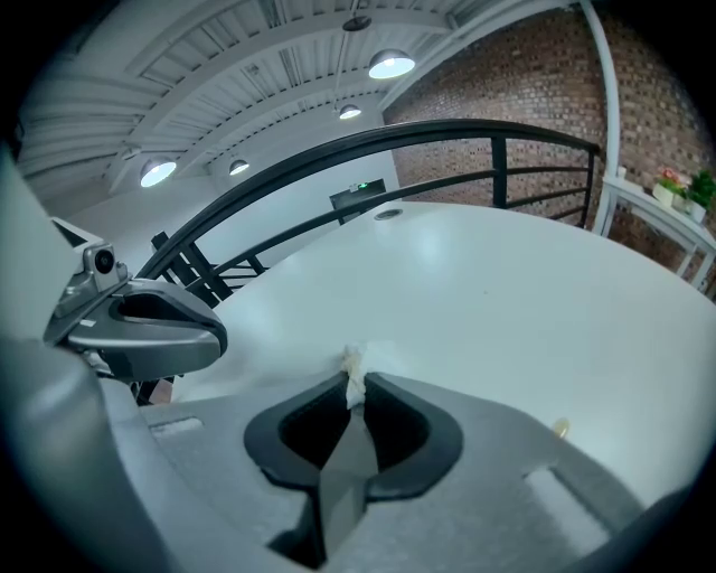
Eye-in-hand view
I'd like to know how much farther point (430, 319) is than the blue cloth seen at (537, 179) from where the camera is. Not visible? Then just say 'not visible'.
not visible
Locate the tissue and estimate the distance from the camera (mm). Not visible? Then just say 'not visible'.
(355, 364), 104 millimeters
